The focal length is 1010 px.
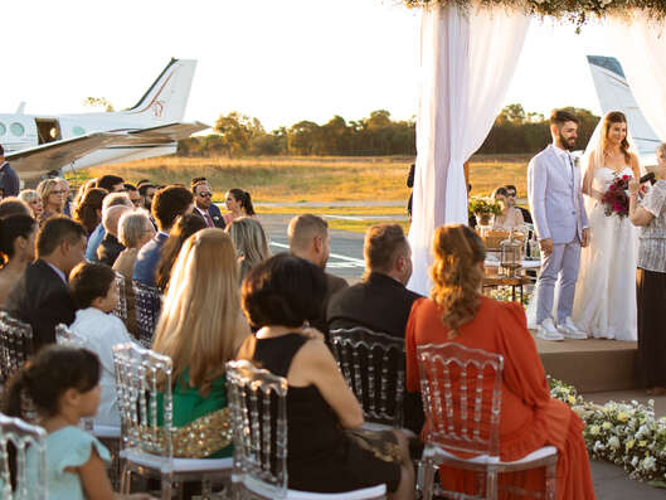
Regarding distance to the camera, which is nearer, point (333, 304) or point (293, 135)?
point (333, 304)

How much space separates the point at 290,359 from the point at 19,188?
439 inches

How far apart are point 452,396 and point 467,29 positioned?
4677 millimetres

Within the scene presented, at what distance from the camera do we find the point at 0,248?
5628 mm

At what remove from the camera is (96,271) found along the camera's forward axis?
15.2 feet

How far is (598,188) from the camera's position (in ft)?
26.9

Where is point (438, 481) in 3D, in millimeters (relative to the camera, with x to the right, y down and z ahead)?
(535, 1167, 5103)

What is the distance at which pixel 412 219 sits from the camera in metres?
8.51

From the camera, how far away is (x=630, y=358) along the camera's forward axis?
7.93 metres

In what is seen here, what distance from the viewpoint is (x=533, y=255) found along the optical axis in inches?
488

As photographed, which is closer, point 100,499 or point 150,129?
point 100,499

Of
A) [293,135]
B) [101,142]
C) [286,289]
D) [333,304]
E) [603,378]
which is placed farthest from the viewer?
[293,135]

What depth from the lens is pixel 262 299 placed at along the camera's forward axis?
3.88m

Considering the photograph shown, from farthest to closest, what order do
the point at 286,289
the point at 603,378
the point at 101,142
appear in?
1. the point at 101,142
2. the point at 603,378
3. the point at 286,289

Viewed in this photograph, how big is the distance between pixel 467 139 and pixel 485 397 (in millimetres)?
4427

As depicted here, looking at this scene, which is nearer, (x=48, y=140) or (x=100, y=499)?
(x=100, y=499)

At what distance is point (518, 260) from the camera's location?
10.8m

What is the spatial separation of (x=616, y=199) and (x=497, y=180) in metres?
36.9

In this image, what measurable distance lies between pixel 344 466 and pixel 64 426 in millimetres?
1116

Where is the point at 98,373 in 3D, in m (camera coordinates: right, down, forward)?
(-0.72, 0.38, 3.19)

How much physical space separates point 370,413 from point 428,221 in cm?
381

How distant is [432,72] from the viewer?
27.3 ft

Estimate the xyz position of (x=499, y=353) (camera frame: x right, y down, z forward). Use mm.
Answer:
(714, 443, 4325)
